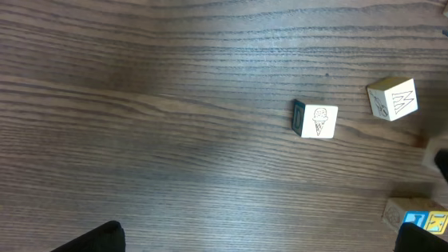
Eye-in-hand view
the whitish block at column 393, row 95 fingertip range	19.7 cm.
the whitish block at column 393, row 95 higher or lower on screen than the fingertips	Higher.
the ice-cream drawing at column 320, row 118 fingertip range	15.2 cm.
